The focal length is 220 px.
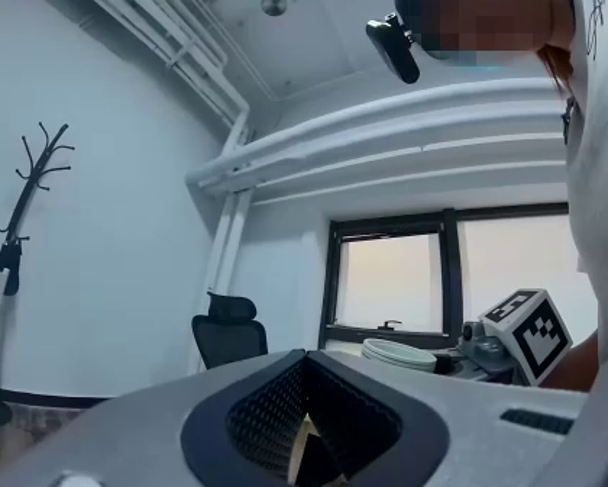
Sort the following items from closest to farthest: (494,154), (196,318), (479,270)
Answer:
(196,318) < (494,154) < (479,270)

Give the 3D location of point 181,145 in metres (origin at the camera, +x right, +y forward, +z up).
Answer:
(-1.144, 1.791, 0.915)

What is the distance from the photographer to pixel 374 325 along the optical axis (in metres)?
1.479

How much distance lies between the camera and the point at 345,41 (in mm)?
1537

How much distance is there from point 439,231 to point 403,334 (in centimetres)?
75.8

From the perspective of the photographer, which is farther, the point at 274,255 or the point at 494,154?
the point at 274,255

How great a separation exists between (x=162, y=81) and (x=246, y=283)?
6.753ft

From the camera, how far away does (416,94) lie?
2.907 feet

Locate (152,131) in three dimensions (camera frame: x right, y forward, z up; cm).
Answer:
(-129.8, 153.4, 96.3)

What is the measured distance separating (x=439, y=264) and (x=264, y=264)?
131.6cm

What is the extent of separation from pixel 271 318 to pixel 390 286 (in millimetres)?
892

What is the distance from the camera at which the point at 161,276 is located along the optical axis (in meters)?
1.568

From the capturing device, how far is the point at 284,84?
208.1 centimetres

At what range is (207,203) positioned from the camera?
2.034 meters

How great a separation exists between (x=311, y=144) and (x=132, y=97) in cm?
158.7

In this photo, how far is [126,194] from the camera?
4.475 ft

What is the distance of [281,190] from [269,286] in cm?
83.5

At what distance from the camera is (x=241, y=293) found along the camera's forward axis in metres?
1.758

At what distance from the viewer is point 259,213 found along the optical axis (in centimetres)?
198.0

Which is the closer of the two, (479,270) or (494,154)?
(494,154)

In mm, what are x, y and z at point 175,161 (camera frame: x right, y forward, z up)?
(-1155, 1741, 738)

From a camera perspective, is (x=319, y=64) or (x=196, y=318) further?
(x=319, y=64)

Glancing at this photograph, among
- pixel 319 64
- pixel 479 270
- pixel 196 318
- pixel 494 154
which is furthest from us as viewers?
pixel 319 64
